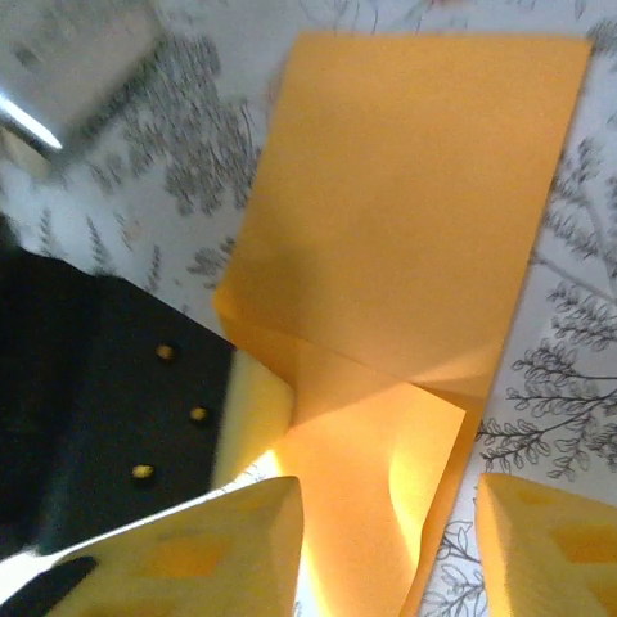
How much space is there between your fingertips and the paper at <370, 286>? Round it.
3 in.

